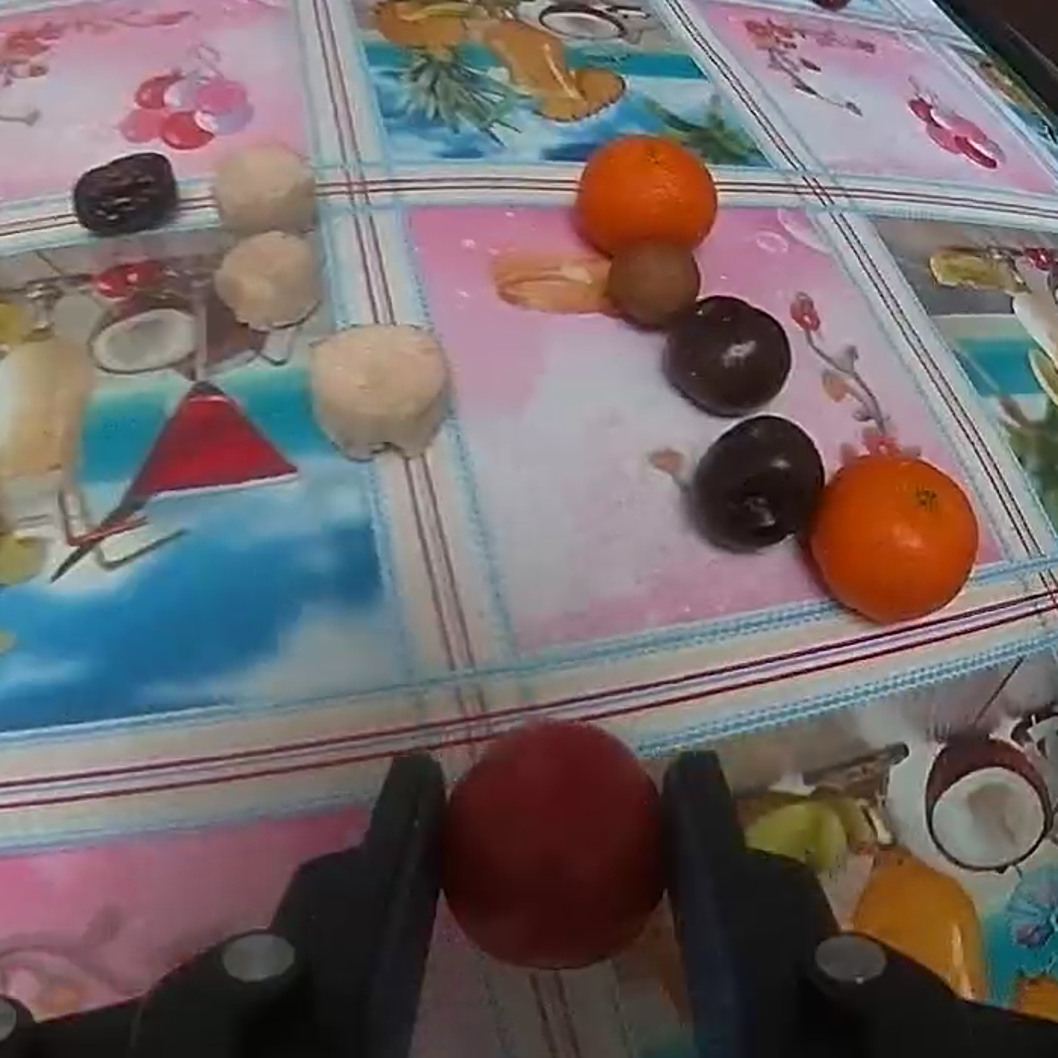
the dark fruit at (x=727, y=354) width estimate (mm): 28
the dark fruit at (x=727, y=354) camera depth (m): 0.199
